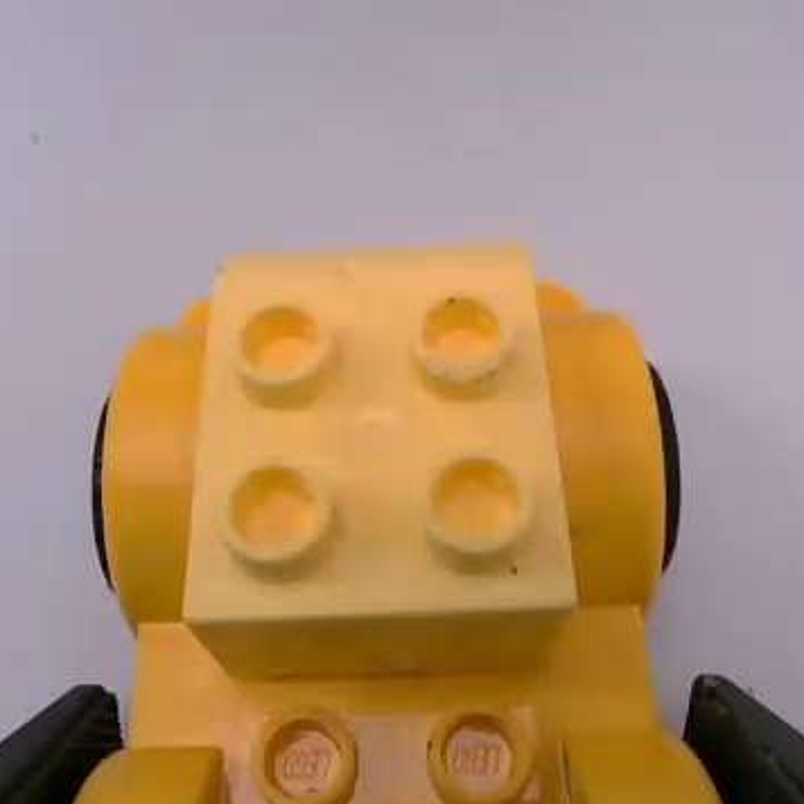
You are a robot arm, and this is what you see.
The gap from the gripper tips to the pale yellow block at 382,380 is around 1.6in.
